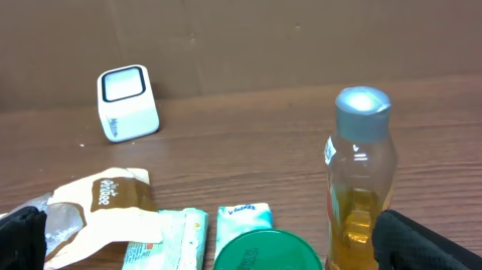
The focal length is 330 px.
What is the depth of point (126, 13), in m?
0.609
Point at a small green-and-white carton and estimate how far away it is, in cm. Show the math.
Position in the image: (245, 218)
Edge pixels: (216, 233), (268, 205)
Size in the image = √((268 - 216)² + (233 - 205)²) = 59 px
Physical size ≈ 5.5 cm
Depth = focal length × physical size / size in the image = 330 × 5.5 / 59 = 30.8 cm
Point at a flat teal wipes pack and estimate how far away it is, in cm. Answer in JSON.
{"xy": [162, 248], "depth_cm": 28.8}
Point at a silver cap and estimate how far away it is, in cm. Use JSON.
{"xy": [363, 116], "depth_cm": 18.9}
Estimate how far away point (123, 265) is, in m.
0.312
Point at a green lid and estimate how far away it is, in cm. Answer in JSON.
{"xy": [265, 258], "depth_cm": 19.7}
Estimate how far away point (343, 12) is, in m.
0.537
